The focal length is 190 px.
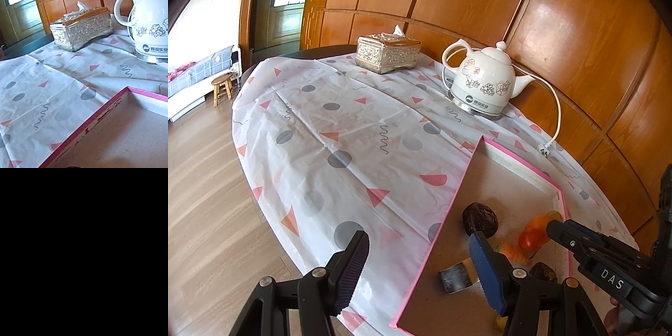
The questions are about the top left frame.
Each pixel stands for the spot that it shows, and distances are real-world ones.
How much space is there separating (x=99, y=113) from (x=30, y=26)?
14.100ft

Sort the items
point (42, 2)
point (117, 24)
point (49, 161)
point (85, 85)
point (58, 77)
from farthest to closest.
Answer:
point (42, 2)
point (117, 24)
point (58, 77)
point (85, 85)
point (49, 161)

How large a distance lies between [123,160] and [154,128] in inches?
2.43

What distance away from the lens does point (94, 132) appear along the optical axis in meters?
0.246

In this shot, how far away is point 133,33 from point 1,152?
35.6 cm

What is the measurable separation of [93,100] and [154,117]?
0.374 ft

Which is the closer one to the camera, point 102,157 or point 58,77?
point 102,157

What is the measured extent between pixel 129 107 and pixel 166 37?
17.8 cm

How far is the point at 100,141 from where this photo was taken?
237 mm

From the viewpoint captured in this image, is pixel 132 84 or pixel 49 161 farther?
pixel 132 84

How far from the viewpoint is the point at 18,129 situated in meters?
0.321

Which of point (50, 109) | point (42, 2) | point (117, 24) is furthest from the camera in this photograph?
point (42, 2)

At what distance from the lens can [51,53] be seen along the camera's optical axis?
0.637 m

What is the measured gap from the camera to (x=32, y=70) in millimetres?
554

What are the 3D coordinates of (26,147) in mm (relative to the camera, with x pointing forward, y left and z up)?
(275, 91, -90)

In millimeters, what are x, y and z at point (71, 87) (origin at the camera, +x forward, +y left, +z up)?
(383, 24, -7)

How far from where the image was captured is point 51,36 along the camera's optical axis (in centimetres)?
87.9

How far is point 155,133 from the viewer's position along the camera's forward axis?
222 mm

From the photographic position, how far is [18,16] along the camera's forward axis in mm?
3895

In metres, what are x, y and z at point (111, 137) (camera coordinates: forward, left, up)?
(0.238, -0.035, -0.068)

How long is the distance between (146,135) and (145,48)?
233mm

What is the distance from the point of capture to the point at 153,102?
0.252m

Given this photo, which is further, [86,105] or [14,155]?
[86,105]
